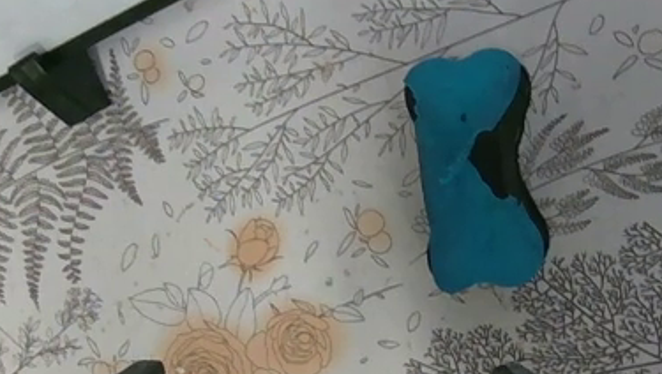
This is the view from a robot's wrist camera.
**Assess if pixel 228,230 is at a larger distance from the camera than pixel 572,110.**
yes

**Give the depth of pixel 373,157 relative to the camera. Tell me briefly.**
By my estimate, pixel 373,157 is 27.0 cm from the camera.

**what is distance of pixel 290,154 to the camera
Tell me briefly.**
The camera sees pixel 290,154 at a depth of 28.0 cm.

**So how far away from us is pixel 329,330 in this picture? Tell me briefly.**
Pixel 329,330 sits 27.4 cm from the camera.

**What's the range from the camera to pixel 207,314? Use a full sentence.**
From where the picture was taken, pixel 207,314 is about 29.0 cm away.

